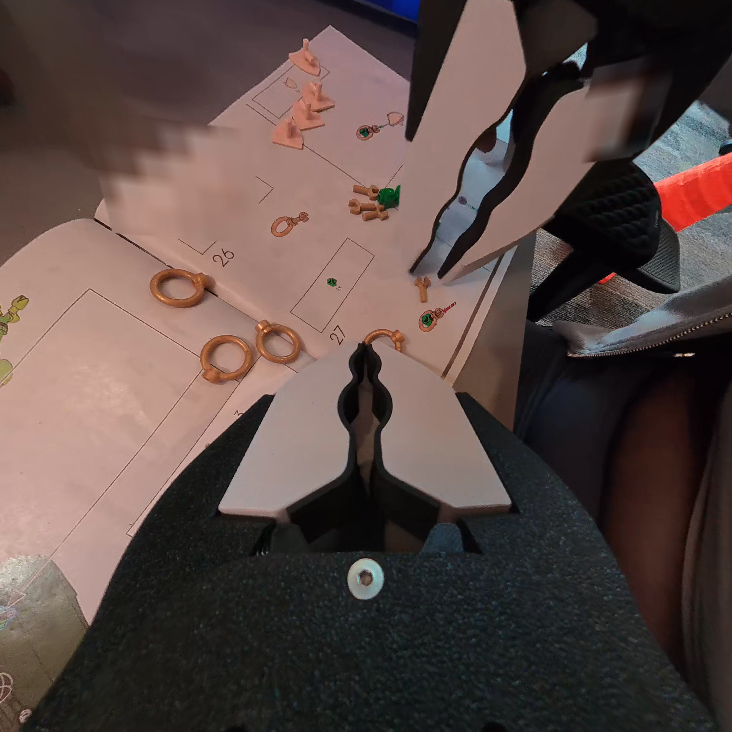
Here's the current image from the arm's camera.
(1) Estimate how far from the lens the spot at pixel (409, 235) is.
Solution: The camera is 14.0 cm from the spot at pixel (409, 235).
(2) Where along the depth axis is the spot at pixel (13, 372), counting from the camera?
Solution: Somewhere near 11.1 cm.
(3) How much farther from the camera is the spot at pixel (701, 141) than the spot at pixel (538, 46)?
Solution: The spot at pixel (701, 141) is farther by 152.4 cm.
